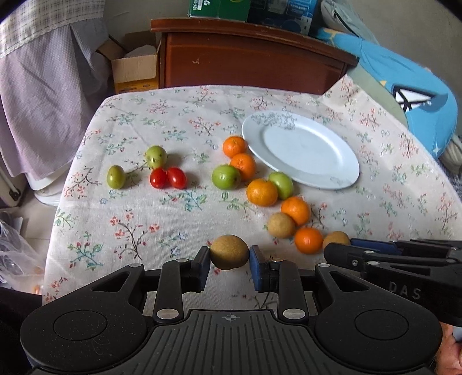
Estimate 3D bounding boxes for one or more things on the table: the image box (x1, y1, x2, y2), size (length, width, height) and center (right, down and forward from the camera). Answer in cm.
- orange citrus fruit: [281, 196, 311, 226]; [3.2, 2.1, 2.6]; [6.8, 2.8, 22.3] cm
- green round fruit: [107, 165, 126, 190]; [2.1, 2.1, 2.1]; [-13.2, -1.0, 22.5] cm
- orange citrus fruit: [246, 179, 278, 207]; [3.4, 2.3, 2.5]; [3.3, 0.9, 23.5] cm
- green round fruit: [212, 164, 241, 190]; [3.1, 2.0, 2.5]; [-0.6, -0.9, 24.4] cm

